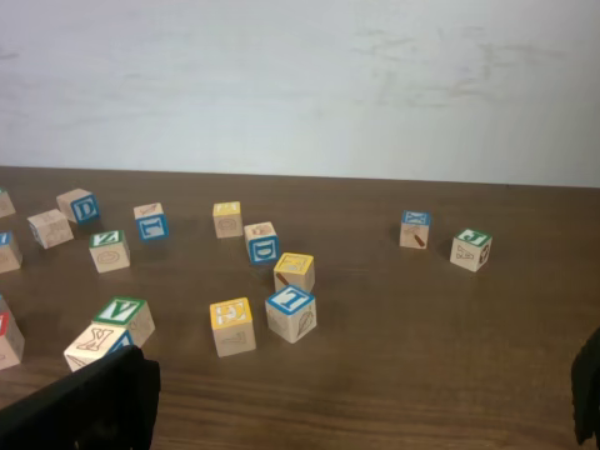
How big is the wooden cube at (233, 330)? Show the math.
Real size ≈ 4.2 cm
Endpoints: (227, 302), (238, 353)
Apparent size = √((238 − 227)² + (353 − 302)²) = 52 px
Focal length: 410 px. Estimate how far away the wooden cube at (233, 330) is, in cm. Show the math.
Depth = focal length × real size / apparent size = 410 × 4.2 / 52 = 33.1 cm
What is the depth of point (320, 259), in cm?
44.6
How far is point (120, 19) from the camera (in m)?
0.554
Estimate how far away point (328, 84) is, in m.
0.580
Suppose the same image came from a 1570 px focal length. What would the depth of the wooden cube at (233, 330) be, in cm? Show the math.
Depth = focal length × real size / apparent size = 1570 × 4.2 / 52 = 126.8 cm
